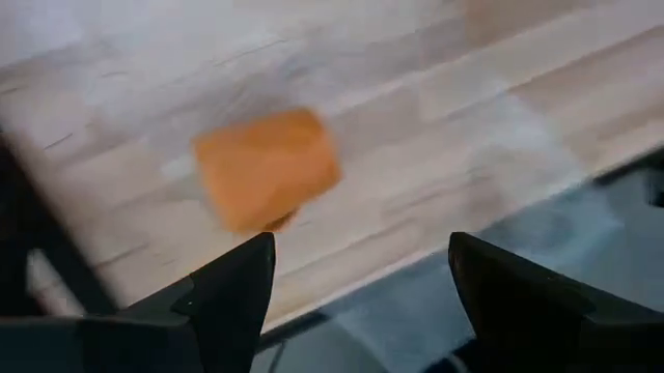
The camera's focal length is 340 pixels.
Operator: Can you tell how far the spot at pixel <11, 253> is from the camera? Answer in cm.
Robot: 28.5 centimetres
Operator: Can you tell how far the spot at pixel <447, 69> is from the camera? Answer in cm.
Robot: 33.6 centimetres
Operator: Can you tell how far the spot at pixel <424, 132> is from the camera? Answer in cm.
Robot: 34.6 centimetres
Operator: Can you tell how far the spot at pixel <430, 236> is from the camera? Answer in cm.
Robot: 37.5 centimetres
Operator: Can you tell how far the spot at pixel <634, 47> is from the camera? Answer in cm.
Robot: 37.3 centimetres
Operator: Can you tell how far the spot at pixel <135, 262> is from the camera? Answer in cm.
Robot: 31.6 centimetres
